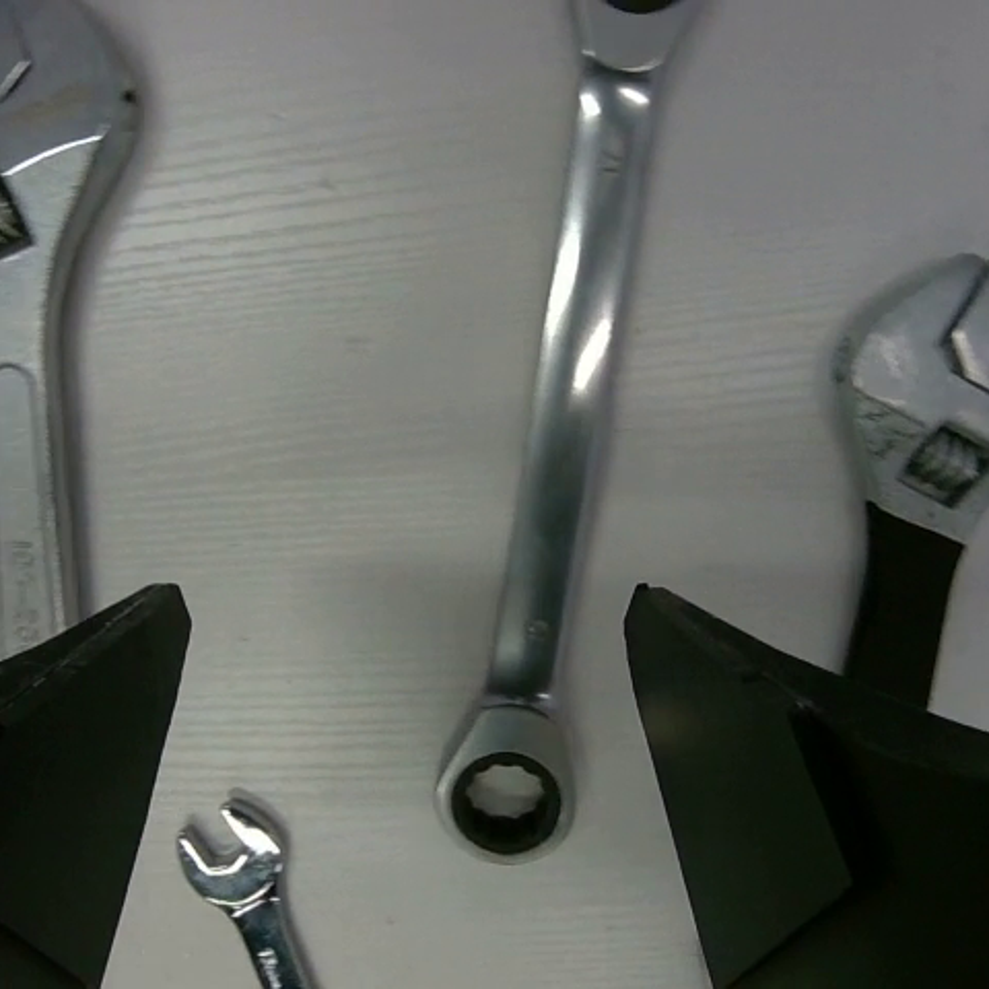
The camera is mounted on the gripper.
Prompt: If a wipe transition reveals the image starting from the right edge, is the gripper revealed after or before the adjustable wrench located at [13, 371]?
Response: before

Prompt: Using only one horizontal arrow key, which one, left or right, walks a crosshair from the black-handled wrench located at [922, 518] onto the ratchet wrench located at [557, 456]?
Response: left

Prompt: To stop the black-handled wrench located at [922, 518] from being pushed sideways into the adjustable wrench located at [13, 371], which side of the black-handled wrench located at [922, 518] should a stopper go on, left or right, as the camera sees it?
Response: left

